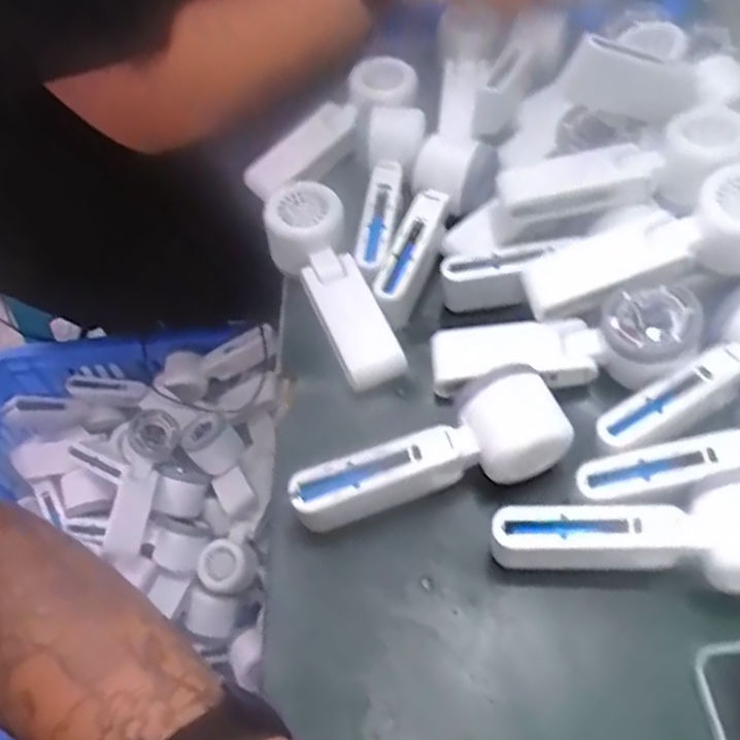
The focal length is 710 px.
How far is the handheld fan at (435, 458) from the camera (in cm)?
42.5
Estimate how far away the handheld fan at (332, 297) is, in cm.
50.0
